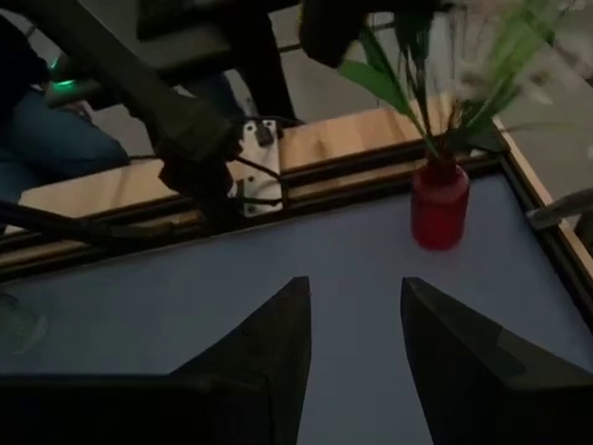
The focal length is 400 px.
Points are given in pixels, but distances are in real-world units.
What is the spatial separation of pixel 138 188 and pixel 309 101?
60.47 inches

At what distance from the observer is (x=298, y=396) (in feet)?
0.27

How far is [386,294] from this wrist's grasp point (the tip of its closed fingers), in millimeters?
335

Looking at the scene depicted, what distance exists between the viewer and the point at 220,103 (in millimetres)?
815

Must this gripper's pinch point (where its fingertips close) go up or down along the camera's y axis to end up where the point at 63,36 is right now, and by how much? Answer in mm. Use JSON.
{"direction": "up", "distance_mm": 196}

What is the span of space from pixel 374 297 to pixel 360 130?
0.27 m

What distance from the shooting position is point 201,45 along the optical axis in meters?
0.75

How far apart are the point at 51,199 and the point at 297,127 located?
0.41 m

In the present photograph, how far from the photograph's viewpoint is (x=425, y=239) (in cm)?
44.4

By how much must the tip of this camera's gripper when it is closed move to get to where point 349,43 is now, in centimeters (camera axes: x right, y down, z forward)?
(1.0, -11.1, 9.7)

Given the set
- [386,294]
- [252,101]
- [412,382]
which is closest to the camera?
[412,382]

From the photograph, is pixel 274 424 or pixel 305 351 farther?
pixel 305 351

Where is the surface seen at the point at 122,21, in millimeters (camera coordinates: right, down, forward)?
(-362, -421, 860)

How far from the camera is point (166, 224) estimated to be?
0.55 meters

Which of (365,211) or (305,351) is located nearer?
(305,351)

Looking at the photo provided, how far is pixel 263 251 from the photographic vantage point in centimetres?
50.4

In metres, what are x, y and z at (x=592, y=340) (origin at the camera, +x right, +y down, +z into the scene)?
(0.274, 0.109, 0.351)

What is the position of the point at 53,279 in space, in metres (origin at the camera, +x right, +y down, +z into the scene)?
(-0.326, 0.077, 0.557)

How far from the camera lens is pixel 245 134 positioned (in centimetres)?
61.8

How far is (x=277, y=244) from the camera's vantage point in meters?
0.51

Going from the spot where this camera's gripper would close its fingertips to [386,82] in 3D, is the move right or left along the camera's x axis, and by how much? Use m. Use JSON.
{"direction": "right", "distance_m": 0.049}

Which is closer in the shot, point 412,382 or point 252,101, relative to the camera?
point 412,382

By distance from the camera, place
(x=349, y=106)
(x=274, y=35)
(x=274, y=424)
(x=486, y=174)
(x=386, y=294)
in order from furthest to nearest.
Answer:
(x=349, y=106), (x=274, y=35), (x=486, y=174), (x=386, y=294), (x=274, y=424)

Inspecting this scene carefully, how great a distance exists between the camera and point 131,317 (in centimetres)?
48.9

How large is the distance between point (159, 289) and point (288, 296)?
1.477ft

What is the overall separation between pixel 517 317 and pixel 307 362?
0.36 m

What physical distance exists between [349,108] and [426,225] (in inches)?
62.84
